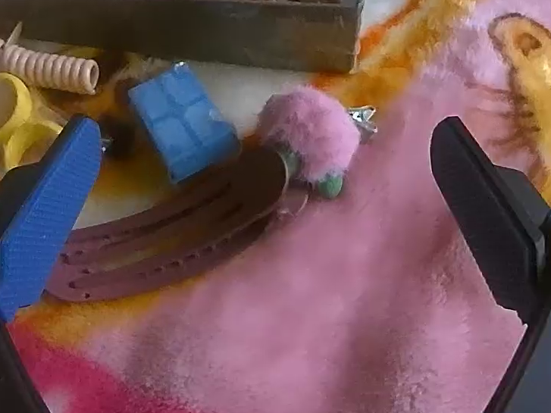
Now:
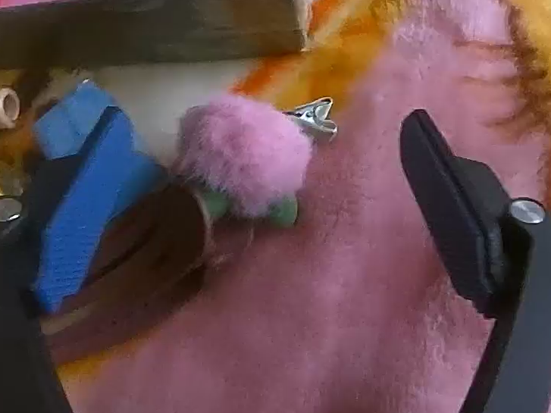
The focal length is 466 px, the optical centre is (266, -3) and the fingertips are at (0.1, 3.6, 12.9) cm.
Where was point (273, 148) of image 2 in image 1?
[340, 130]
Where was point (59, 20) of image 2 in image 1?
[133, 15]
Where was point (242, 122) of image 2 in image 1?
[320, 106]
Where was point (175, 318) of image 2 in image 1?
[230, 263]
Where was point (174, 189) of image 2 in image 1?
[258, 152]
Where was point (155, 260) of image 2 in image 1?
[227, 210]
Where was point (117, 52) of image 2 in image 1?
[198, 48]
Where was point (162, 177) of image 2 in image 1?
[238, 146]
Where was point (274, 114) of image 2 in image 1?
[340, 107]
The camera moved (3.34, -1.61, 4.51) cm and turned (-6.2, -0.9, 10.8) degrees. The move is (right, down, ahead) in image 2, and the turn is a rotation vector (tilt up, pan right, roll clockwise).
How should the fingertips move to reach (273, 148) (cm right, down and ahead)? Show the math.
In image 1: (340, 130)
Lens distortion: small
Corrected for the turn = (340, 130) rotated by (6.2, 0.9, -10.8) degrees = (364, 61)
Disparity in x = 364 - 273 = 91 px
Pixels from centre = 364 - 266 = 98 px
Depth = (focal length · move right - pixels from centre · move ahead) / disparity = (466 · 3.34 - 98 · 4.51) / 91 = (1556.44 - 441.98) / 91 = 1114.46 / 91 = 12.2 cm
Right of the camera = (x - centre x) · depth / focal length = (273 - 266) · 12.2 / 466 = 0.2 cm
Down from the camera = (y - centre y) · depth / focal length = (148 - (-3)) · 12.2 / 466 = 4.0 cm
From the fingertips = (right, down, depth) - fingertips = (0.2, 4.0, 12.2) - (0.1, 3.6, 12.9) = (0.1, 0.4, -0.7) cm
Would the fingertips close on that exact spot? yes
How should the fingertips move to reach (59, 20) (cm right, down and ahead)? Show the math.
In image 1: (133, 15)
Lens distortion: too large to triangulate
Estimated depth ≈ 16.9 cm
Right of the camera ≈ -8.1 cm
Down from the camera ≈ 0.9 cm
From the fingertips = (right, down, depth) - fingertips = (-8.1, 0.9, 16.9) - (0.1, 3.6, 12.9) = (-8.2, -2.7, 4.0) cm
Would the fingertips close on that exact spot? no
